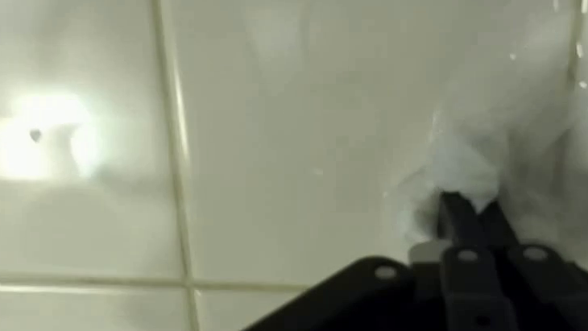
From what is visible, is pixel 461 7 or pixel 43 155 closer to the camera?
pixel 461 7

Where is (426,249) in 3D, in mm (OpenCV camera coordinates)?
(33, 21, 143)

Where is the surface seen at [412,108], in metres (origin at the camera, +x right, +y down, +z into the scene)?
(0.033, -0.016, 0.161)

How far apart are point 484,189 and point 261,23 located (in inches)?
2.97

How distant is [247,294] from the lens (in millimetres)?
195

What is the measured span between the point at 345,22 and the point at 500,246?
0.232 feet

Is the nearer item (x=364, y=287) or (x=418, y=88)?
(x=364, y=287)

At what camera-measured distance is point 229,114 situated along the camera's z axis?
17.3 centimetres

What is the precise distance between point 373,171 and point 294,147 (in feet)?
0.079

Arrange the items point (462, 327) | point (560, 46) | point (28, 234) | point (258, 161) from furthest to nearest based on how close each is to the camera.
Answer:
point (28, 234), point (258, 161), point (560, 46), point (462, 327)

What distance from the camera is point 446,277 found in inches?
4.56

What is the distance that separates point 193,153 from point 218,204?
0.017 metres

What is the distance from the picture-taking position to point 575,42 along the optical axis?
5.76 inches

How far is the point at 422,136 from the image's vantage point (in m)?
0.164

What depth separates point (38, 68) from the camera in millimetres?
179

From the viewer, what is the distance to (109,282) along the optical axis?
203 millimetres

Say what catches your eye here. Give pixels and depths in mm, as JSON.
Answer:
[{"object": "white tiled counter", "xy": [329, 66], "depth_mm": 162}, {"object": "crumpled white tissue", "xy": [461, 166], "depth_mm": 160}]

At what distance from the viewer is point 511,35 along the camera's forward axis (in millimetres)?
149
